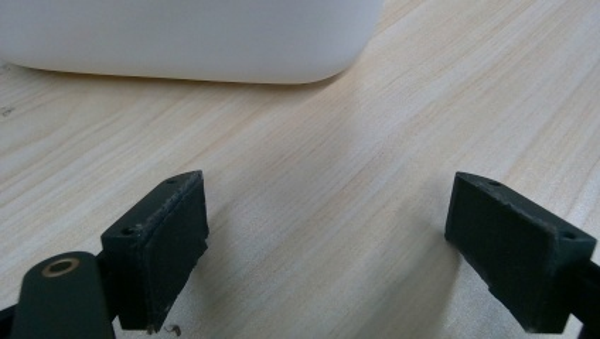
closer to camera: point column 186, row 287 or the bin at column 191, row 36? Answer in JSON.
Answer: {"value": "point column 186, row 287"}
Could you work out the distance between point column 163, row 106 and point column 82, row 317 (cm)? Round it. Answer in JSON.
Answer: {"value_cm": 11}
